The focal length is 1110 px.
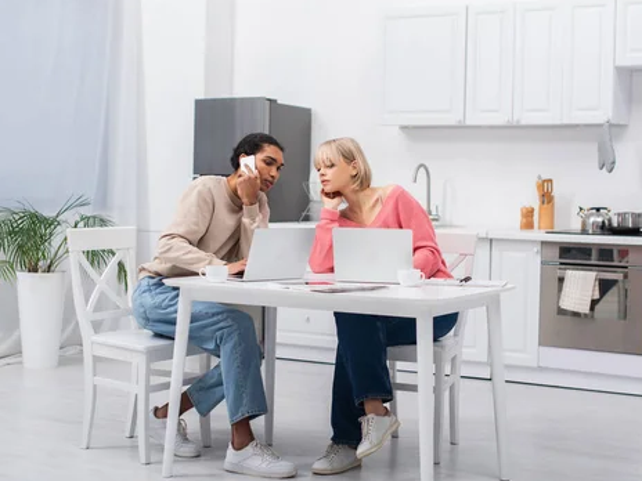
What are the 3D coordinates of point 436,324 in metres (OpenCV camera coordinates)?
(0.40, 0.29, 3.80)

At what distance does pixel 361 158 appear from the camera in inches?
153

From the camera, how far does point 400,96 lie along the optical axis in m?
6.02

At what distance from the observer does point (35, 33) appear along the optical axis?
615 cm

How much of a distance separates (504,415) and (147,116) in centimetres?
382

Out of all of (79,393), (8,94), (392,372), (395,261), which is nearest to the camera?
(395,261)

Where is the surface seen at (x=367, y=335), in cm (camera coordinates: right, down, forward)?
(15, 31, 359)

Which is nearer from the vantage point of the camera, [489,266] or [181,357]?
[181,357]

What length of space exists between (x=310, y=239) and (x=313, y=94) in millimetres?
3070

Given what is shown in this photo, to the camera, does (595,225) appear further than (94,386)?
Yes

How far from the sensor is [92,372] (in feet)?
13.1

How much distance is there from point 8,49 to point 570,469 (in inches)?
150

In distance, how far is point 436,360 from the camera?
3.76 m

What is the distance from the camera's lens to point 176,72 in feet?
22.0

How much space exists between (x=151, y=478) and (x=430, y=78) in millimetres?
3046

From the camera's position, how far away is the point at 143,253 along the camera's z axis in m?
6.73

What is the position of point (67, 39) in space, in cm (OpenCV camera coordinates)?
(-145, -115, 635)

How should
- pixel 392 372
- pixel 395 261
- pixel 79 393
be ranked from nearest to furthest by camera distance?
1. pixel 395 261
2. pixel 392 372
3. pixel 79 393

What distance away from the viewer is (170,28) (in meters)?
6.72

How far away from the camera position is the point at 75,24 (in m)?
6.40

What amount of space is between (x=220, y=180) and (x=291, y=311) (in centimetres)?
228

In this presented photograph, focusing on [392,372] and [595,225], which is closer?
[392,372]

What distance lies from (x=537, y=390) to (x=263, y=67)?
269 centimetres
